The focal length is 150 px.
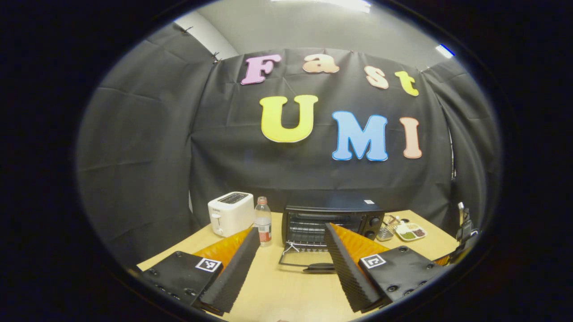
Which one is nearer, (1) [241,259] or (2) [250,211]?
(1) [241,259]

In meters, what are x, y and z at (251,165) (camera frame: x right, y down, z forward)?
(-0.205, 0.001, 0.817)

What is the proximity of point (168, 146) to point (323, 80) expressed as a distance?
1090 mm

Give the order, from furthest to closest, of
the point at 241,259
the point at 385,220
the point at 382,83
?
the point at 382,83 → the point at 385,220 → the point at 241,259

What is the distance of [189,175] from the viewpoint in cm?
79.1

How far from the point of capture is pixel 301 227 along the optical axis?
55.0cm

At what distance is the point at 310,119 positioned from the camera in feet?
2.558

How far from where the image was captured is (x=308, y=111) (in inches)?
30.74

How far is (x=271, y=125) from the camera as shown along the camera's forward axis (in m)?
0.807

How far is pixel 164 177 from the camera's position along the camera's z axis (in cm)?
60.0

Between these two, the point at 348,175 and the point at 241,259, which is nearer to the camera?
the point at 241,259

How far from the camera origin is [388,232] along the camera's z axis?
416 millimetres

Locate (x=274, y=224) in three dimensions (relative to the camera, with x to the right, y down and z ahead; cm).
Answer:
(-6.1, 33.7, 65.4)

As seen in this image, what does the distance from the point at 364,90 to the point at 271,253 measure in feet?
3.727

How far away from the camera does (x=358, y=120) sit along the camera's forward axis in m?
0.752

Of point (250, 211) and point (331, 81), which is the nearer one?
point (250, 211)

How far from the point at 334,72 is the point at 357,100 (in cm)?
29.6

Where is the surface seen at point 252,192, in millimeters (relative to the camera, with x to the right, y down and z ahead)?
(-205, 190, 824)

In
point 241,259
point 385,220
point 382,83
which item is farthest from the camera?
point 382,83

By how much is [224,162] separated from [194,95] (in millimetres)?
629

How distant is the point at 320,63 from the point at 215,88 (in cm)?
82.6

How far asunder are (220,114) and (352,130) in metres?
0.855

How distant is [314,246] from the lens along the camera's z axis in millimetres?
421
